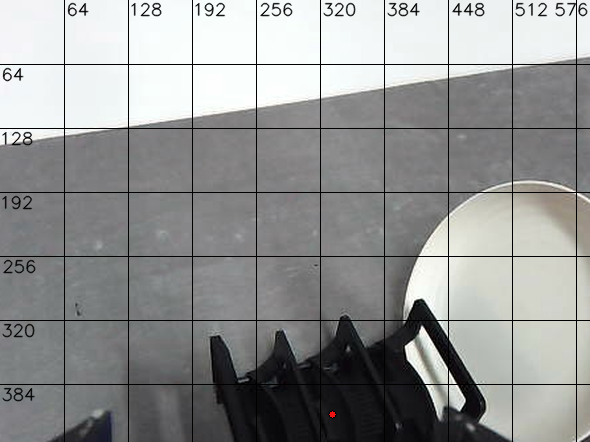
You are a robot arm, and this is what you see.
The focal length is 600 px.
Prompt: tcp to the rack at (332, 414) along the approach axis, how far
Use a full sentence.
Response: The axial distance from the jaws to the rack at (332, 414) is 31.1 centimeters.

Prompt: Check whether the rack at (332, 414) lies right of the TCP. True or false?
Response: True.

